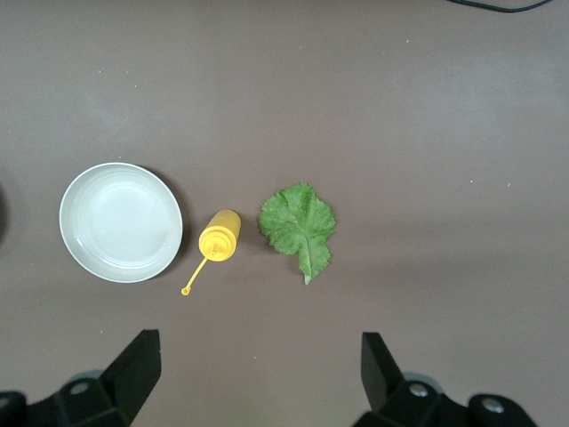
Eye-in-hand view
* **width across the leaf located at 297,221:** 13.9 centimeters.
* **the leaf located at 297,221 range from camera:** 55.2 centimeters.
